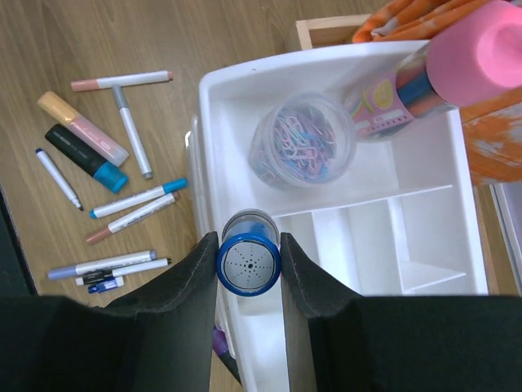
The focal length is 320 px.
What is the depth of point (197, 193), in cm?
35.9
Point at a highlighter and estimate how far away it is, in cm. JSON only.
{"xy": [50, 101], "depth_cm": 37.4}
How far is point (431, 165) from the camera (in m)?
0.235
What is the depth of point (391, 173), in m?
0.271
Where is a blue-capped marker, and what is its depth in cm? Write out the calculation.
Position in the image: (136, 199)
Endpoints: (91, 215), (187, 181)
Size in the image = √((187 − 91)² + (215 − 181)²) = 102 px
Actual size ≈ 12.3 cm
Distance = focal length × actual size / size in the image = 320 × 12.3 / 102 = 38.6 cm
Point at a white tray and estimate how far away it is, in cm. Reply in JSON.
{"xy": [392, 229], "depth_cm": 21.0}
